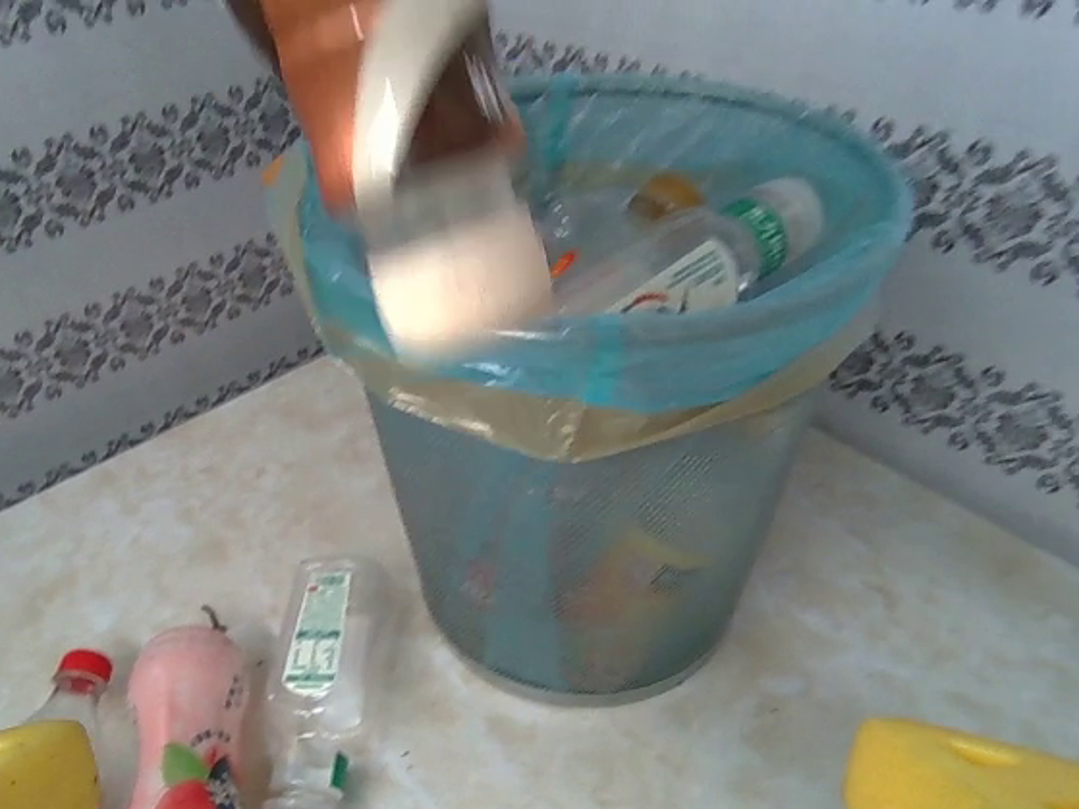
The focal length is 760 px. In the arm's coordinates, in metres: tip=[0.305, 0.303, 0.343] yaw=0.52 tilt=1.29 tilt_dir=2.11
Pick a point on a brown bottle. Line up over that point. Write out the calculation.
Brown bottle: pixel (468, 87)
Spot straight below the gripper: below the picture
Offset right in the picture ≈ 0.004 m
Offset up in the picture ≈ 0.084 m
Picture right, in the arm's axes = (cos(yaw), sin(yaw)) = (cos(0.52), sin(0.52)) = (0.868, 0.497)
Picture up, in the arm's axes = (-sin(yaw), cos(yaw)) = (-0.497, 0.868)
Move = offset right × picture right + offset up × picture up = 0.004 × (0.868, 0.497) + 0.084 × (-0.497, 0.868) = (-0.038, 0.075) m
Goal = tip + move = (0.305, 0.303) + (-0.038, 0.075) = (0.267, 0.378) m
Distance to move = √((-0.038)² + 0.075²) = 0.084 m
Lined up before the move (within 0.02 m)? 0.084 ≥ 0.02, so no
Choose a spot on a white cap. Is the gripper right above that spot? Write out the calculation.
White cap: pixel (794, 197)
Spot straight below the gripper: below the picture
Offset right in the picture ≈ 0.154 m
Offset up in the picture ≈ 0.313 m
Picture right, in the arm's axes = (cos(yaw), sin(yaw)) = (cos(0.52), sin(0.52)) = (0.868, 0.497)
Picture up, in the arm's axes = (-sin(yaw), cos(yaw)) = (-0.497, 0.868)
Move = offset right × picture right + offset up × picture up = 0.154 × (0.868, 0.497) + 0.313 × (-0.497, 0.868) = (-0.022, 0.348) m
Goal = tip + move = (0.305, 0.303) + (-0.022, 0.348) = (0.283, 0.651) m
Distance to move = √((-0.022)² + 0.348²) = 0.349 m
Lined up (within 0.02 m)? 0.349 ≥ 0.02, so no
